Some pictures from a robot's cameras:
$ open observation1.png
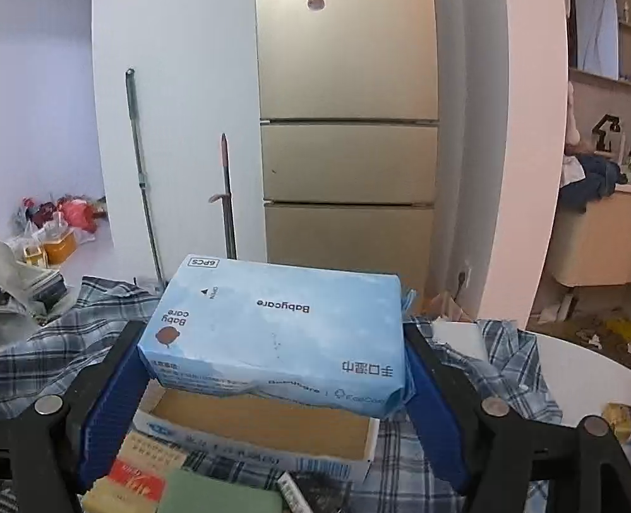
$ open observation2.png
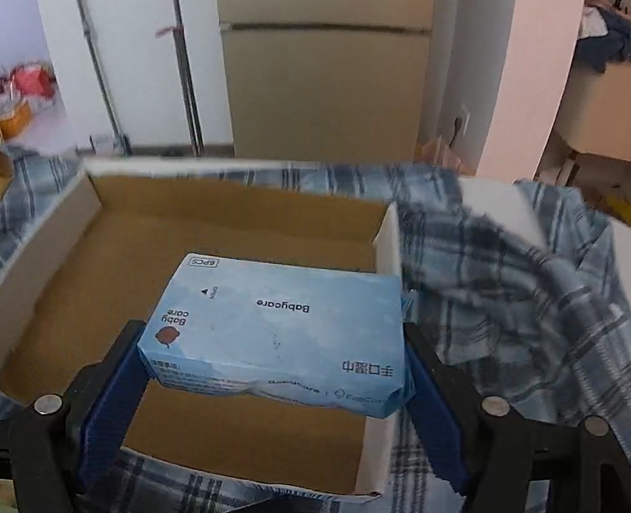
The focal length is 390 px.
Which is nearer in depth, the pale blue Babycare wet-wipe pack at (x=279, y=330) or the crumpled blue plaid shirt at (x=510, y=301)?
pale blue Babycare wet-wipe pack
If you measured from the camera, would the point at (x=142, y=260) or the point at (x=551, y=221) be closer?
point at (x=142, y=260)
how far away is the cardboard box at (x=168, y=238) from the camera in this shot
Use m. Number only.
0.277
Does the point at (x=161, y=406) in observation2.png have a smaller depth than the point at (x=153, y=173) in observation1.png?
Yep.
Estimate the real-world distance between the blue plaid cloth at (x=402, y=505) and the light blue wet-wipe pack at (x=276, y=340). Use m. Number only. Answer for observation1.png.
0.292
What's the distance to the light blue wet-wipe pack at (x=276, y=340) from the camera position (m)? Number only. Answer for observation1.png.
0.101
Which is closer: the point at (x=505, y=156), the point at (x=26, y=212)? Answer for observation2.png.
point at (x=26, y=212)
